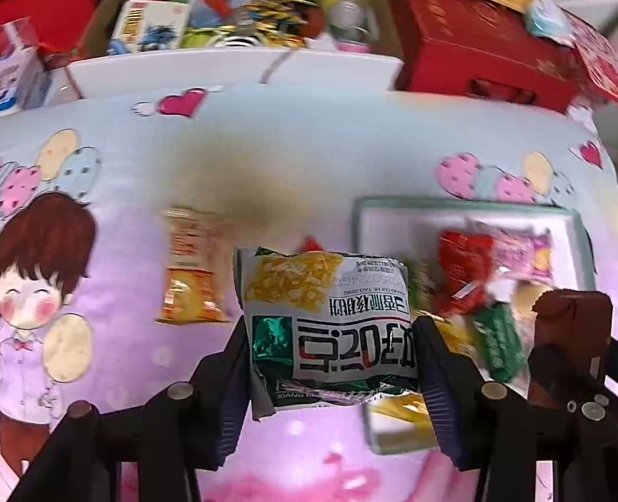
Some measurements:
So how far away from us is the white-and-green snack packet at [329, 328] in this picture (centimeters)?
10.2
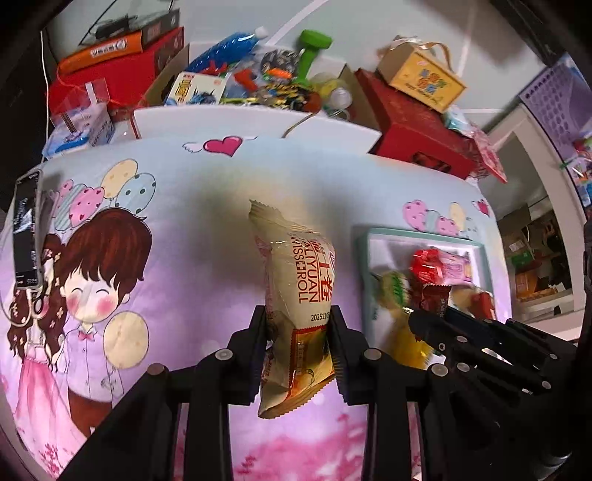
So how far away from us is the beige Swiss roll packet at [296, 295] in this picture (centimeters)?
9.2
